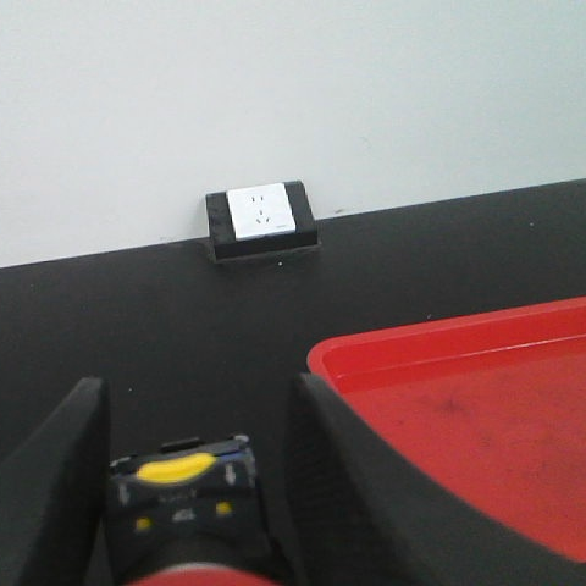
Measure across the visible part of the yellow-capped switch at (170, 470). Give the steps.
True span: about 1.3 cm
Edge pixels: (138, 477), (215, 462)
Apparent span = sqrt((215 - 138)^2 + (477 - 462)^2) = 78 px
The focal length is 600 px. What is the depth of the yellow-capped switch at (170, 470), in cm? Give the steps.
Distance from the camera = focal length * true span / apparent span = 600 * 1.3 / 78 = 10.0 cm
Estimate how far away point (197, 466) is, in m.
0.10
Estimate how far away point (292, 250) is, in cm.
84.4
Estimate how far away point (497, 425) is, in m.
0.50
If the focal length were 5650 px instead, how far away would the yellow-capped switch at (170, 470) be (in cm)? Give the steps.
Distance from the camera = focal length * true span / apparent span = 5650 * 1.3 / 78 = 94.2 cm
